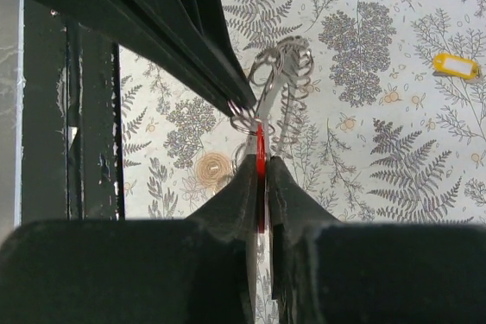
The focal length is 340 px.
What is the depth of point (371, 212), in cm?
36.4
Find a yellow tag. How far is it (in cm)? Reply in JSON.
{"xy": [463, 68], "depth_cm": 37.9}
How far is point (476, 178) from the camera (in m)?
0.361
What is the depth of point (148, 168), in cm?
39.6
